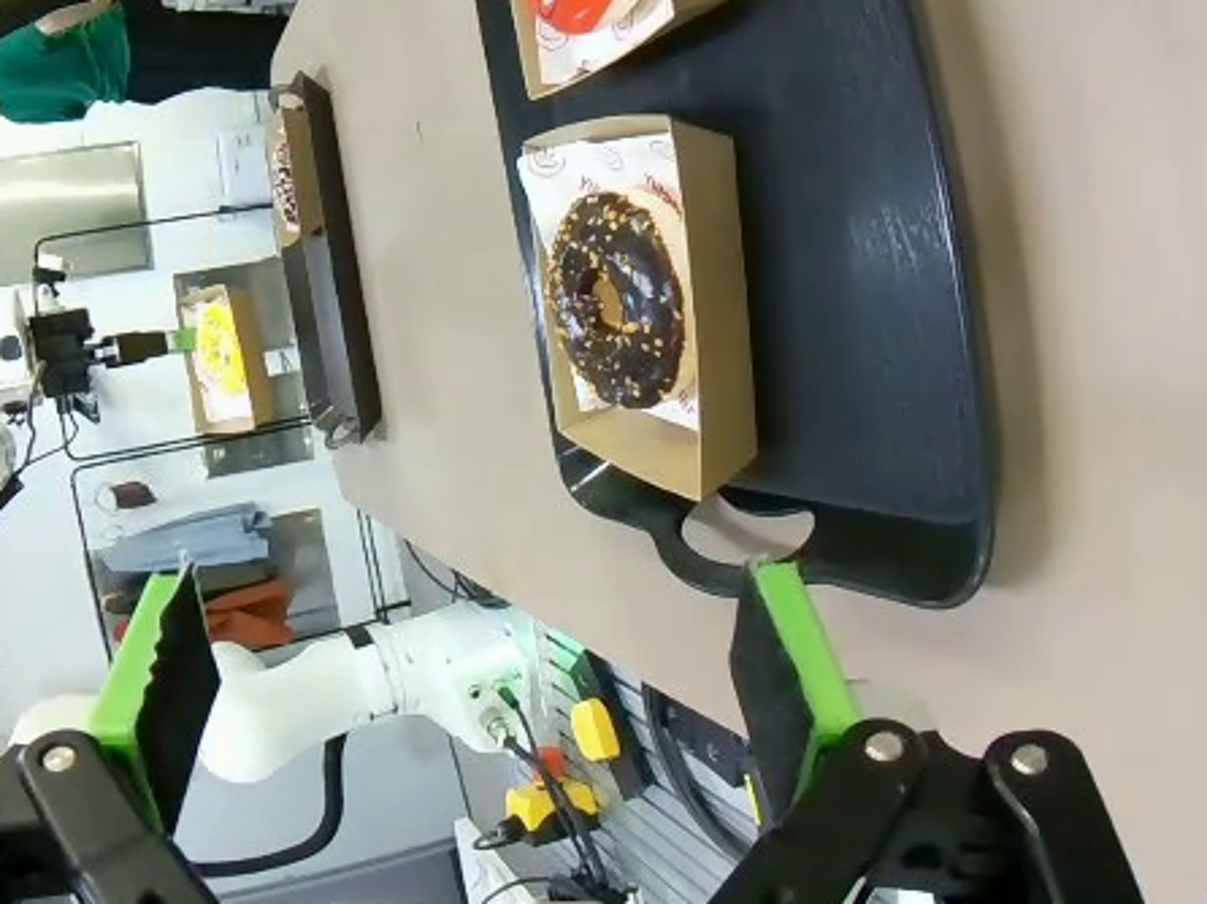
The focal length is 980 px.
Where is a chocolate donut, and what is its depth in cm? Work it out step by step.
Pixel: (604, 255)
Edge pixels: (587, 195), (645, 406)
Size in the image = √((645 - 587)² + (406 - 195)²) = 219 px
True size ≈ 8.9 cm
Depth = focal length · true size / size in the image = 980 · 8.9 / 219 = 39.8 cm
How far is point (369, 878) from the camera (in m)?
4.082
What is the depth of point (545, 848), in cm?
102.4
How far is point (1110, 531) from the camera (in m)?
0.220
